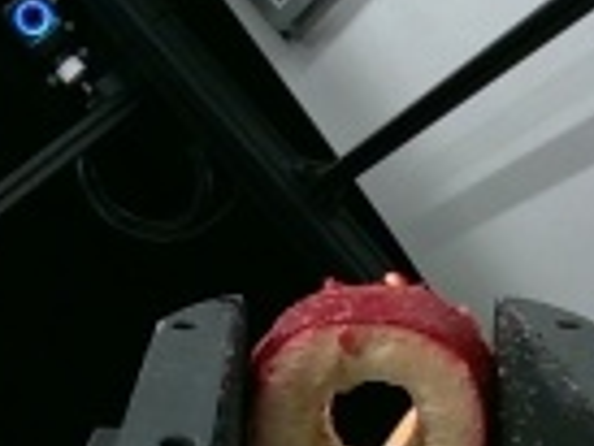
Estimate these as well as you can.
[INFO] the spot at pixel 331,352 camera range: 0.1m
